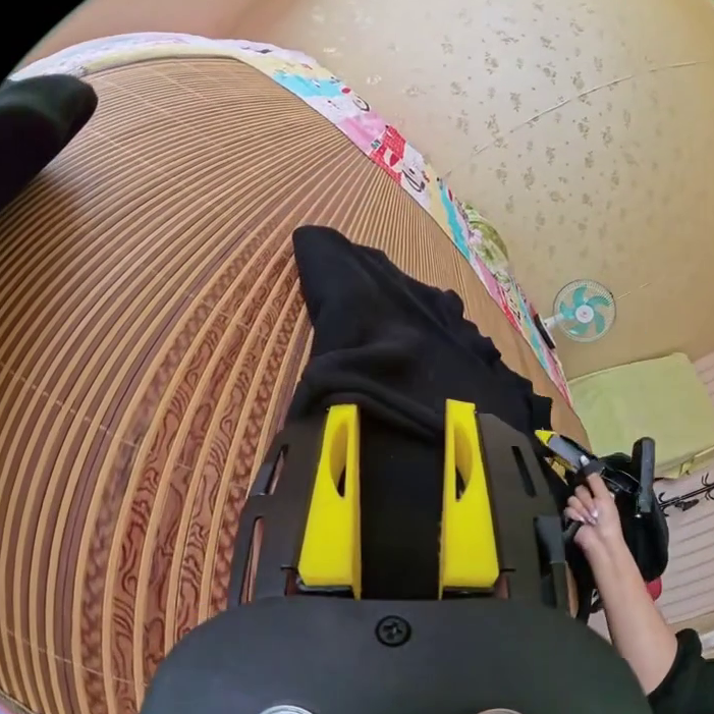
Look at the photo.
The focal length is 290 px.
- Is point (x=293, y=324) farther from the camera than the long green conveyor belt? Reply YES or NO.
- long green conveyor belt not found
